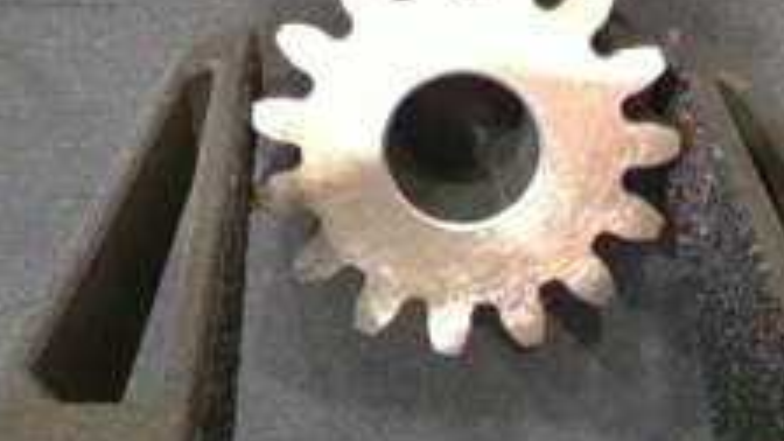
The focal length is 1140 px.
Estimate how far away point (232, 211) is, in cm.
9.7
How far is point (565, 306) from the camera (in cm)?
13.7
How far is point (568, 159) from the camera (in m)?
0.12
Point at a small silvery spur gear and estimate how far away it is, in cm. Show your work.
Location: (467, 138)
Opposite edges: (302, 156), (657, 123)
Size in pixels = sqrt((657 - 302)**2 + (156 - 123)**2) = 357 px
Real size ~ 3.6 cm
Distance = focal length * real size / size in pixels = 1140 * 3.6 / 357 = 11.5 cm
